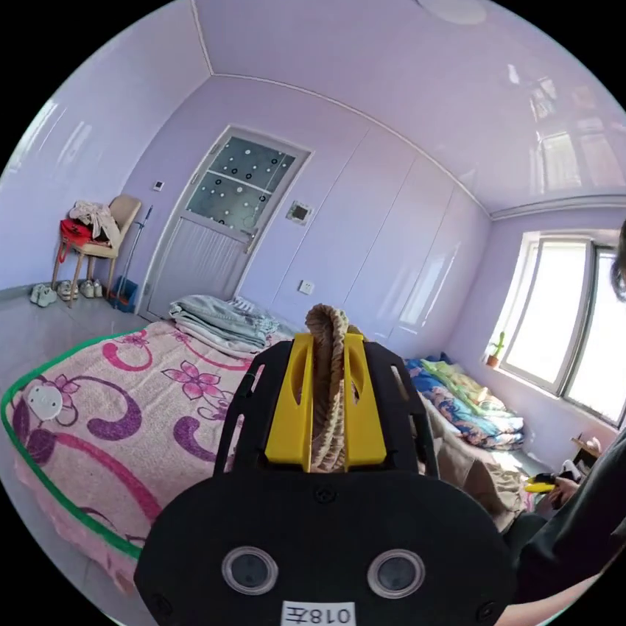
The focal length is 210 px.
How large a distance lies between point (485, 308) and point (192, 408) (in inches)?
127.30

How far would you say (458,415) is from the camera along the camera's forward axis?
47.45 inches

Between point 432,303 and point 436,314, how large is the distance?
0.613 ft

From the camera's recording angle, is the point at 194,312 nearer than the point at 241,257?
Yes

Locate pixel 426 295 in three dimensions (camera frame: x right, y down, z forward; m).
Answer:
(1.482, -0.253, 2.476)

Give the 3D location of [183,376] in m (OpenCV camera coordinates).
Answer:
(-0.392, 0.181, 0.537)

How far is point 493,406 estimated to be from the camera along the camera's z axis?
50.27 inches

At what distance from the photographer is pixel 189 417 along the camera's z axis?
15.68 inches

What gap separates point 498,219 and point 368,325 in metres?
2.756

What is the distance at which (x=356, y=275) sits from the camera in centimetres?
233.8

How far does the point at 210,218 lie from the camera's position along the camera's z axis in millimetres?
2126

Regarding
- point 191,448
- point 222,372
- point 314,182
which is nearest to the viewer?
point 191,448

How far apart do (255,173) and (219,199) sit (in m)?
0.514

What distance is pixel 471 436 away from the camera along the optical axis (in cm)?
99.2

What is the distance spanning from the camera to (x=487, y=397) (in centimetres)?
138.0

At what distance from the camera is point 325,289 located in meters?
2.334

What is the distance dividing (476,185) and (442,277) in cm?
148.2

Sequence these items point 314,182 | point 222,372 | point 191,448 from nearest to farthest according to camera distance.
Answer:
1. point 191,448
2. point 222,372
3. point 314,182

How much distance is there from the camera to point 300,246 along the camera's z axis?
7.322 feet

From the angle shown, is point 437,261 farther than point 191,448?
Yes

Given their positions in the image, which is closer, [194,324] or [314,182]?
[194,324]

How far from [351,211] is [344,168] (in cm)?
56.2

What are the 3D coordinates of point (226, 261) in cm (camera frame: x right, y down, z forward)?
(-97.6, -59.4, 220.9)
